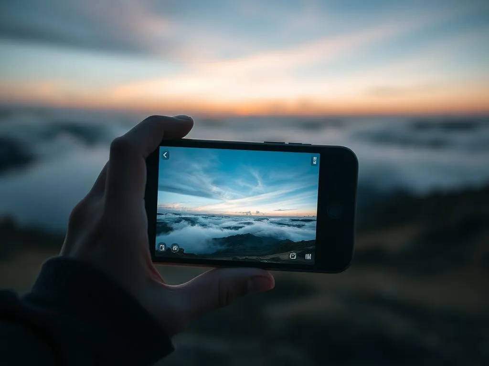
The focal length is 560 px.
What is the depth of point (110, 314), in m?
0.295
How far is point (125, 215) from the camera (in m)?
0.316
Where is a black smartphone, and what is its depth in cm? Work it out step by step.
Pixel: (251, 204)
Endpoints: (144, 200), (354, 210)
Size in pixels = √((354 - 144)² + (210 - 200)²) = 210 px
Physical size ≈ 13.6 cm
Distance from the camera = focal length × physical size / size in pixels = 560 × 13.6 / 210 = 36.3 cm
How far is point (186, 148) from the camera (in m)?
0.365
